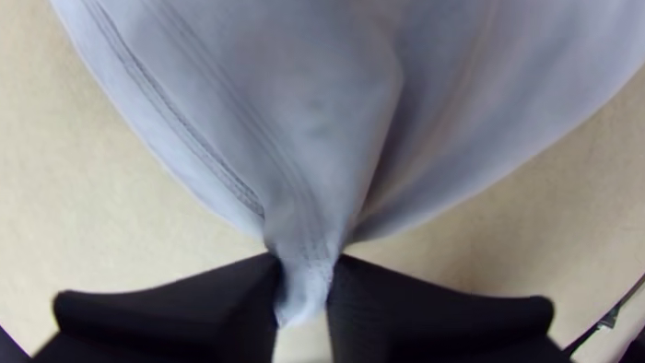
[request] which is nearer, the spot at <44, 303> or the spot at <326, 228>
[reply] spot at <326, 228>
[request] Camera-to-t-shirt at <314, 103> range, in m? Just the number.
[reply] 0.096
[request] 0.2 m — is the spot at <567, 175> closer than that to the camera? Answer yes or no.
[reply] yes
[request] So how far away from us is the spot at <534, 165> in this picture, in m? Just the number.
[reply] 0.110
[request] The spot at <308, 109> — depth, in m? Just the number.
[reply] 0.097
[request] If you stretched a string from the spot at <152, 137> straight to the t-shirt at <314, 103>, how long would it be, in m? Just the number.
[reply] 0.056
